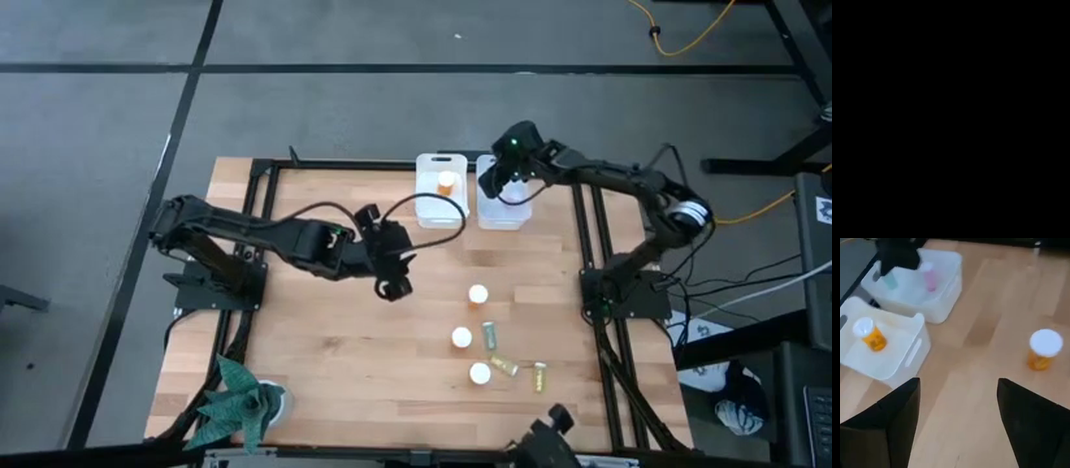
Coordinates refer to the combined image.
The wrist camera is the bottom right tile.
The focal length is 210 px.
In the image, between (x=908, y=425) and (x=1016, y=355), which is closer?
(x=908, y=425)

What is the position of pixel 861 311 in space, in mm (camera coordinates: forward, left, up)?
(434, 203, 91)

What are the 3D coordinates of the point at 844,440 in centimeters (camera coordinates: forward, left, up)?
(3.8, 2.2, -1.7)

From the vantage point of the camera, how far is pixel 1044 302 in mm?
440

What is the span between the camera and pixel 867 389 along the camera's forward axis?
15.81 inches

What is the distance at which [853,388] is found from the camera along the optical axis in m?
0.41

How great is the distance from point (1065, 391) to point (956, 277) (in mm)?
290

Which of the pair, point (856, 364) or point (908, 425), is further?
point (856, 364)

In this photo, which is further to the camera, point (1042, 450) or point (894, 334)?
point (894, 334)

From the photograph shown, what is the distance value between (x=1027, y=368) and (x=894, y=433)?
0.34m

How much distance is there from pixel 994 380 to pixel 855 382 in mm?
280

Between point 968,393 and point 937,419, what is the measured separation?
7.1cm

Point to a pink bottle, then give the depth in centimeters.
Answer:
[929,277], 46.9 centimeters

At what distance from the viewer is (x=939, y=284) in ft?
1.64

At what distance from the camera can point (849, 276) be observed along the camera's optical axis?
2.11 meters

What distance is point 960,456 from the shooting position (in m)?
0.32

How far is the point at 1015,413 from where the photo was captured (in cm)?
8.5

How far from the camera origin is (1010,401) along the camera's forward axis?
90 mm
